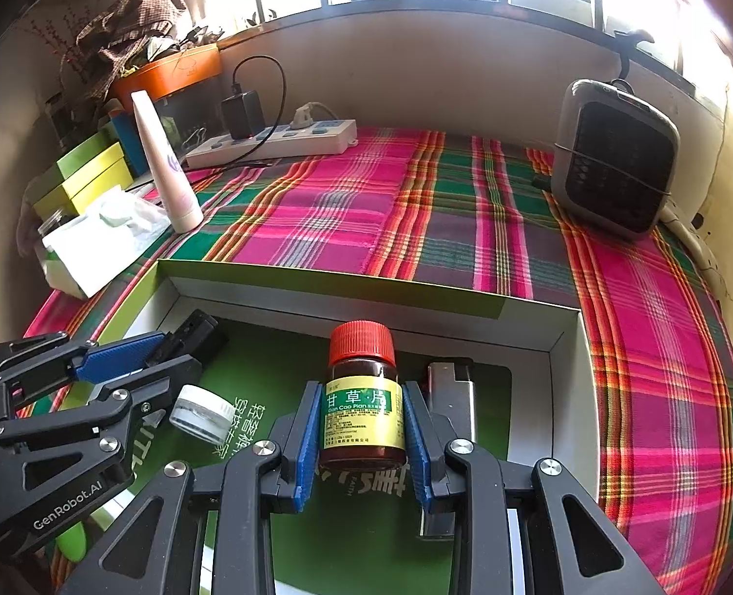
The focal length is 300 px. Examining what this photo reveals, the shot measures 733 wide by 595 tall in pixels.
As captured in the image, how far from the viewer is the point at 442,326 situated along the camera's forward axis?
0.14m

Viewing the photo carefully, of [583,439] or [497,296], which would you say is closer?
[583,439]

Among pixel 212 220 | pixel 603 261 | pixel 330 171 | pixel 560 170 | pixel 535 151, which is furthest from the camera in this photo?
pixel 535 151

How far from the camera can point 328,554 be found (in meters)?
0.08

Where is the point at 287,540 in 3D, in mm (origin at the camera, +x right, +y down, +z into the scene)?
(-31, 97, 87)

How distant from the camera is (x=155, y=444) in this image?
0.11m

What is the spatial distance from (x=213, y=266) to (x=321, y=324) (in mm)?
70

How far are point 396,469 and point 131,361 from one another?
142mm

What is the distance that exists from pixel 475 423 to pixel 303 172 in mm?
284

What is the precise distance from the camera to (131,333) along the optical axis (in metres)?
0.14

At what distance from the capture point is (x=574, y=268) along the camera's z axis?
0.591 ft

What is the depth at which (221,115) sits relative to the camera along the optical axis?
19.98 inches

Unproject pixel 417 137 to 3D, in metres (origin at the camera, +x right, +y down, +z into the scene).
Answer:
(0.068, -0.214, 0.356)

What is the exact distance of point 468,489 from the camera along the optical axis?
0.193ft

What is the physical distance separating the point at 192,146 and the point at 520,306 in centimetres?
62.7

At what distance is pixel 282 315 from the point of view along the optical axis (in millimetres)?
161

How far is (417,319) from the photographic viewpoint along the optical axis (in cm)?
14.0

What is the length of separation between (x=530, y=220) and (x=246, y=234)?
233mm

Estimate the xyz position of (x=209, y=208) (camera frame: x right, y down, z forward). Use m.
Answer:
(-0.160, -0.094, 0.270)

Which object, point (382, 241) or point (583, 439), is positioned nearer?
point (583, 439)

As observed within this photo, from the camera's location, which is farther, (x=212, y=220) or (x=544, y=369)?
(x=212, y=220)

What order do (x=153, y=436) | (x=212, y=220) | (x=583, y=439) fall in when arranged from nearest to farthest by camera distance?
1. (x=583, y=439)
2. (x=153, y=436)
3. (x=212, y=220)

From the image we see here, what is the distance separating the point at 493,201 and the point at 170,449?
292mm
